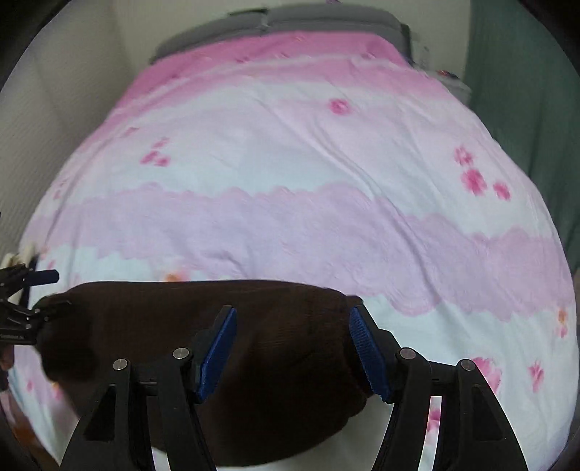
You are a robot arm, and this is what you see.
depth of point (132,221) 28 centimetres
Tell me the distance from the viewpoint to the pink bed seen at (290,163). 29 centimetres
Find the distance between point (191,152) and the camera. 34 centimetres
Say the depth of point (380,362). 7 centimetres
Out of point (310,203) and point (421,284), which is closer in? point (421,284)
